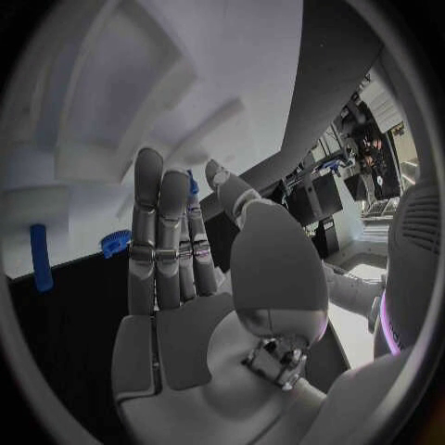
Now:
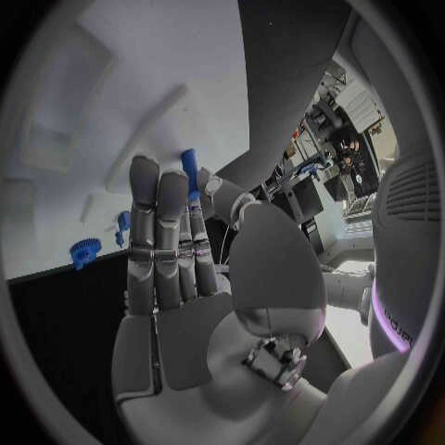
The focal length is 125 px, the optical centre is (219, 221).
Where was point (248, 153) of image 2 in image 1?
[278, 154]
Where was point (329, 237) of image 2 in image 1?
[346, 237]
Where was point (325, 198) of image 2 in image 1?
[345, 197]
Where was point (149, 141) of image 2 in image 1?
[197, 147]
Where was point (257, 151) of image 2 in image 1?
[286, 152]
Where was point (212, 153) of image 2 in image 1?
[248, 155]
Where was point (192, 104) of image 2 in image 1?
[242, 115]
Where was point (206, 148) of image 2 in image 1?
[244, 152]
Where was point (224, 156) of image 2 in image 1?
[257, 157]
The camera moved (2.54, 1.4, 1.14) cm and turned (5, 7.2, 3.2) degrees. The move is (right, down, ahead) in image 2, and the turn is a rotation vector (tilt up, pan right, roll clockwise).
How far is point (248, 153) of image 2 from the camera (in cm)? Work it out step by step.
Same point in image 1: (278, 154)
Lens distortion: too large to triangulate
Depth ≈ 23.0 cm
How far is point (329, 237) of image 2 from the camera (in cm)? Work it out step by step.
Same point in image 1: (346, 237)
Lens distortion: too large to triangulate
Depth ≈ 235.9 cm
